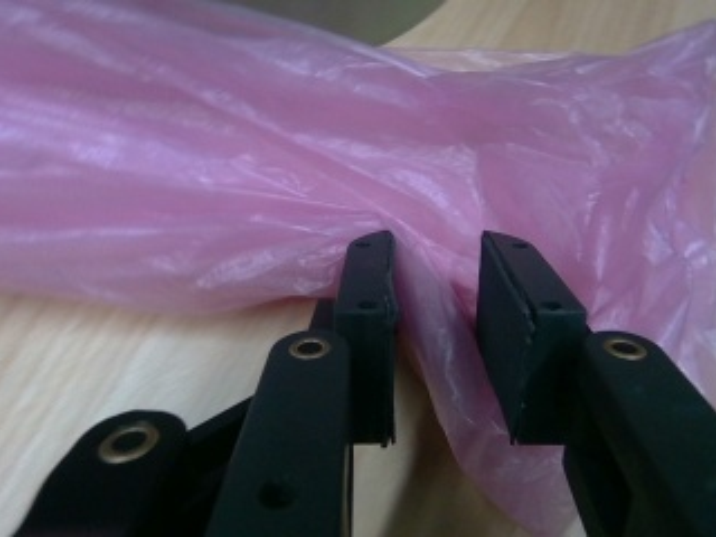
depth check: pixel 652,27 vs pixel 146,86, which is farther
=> pixel 652,27
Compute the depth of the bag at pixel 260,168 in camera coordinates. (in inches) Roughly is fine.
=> 4
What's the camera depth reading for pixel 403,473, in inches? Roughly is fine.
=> 3
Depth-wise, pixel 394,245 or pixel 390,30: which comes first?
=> pixel 394,245
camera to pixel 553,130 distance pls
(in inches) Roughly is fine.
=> 4
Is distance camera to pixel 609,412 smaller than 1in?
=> Nope
